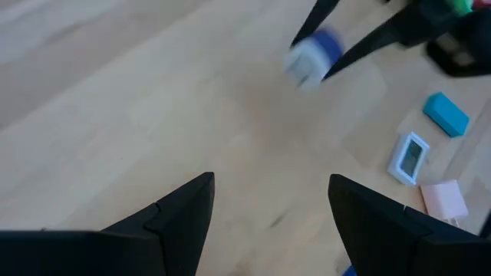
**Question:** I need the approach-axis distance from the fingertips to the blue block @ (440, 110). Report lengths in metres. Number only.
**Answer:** 0.246

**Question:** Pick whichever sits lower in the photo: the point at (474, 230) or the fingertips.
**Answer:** the point at (474, 230)

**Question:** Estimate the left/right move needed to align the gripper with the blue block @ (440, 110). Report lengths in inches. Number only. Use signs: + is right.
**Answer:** 10.3

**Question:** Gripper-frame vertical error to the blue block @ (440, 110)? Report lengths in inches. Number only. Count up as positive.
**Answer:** -0.9

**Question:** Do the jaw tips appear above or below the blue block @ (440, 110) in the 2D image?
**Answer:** below

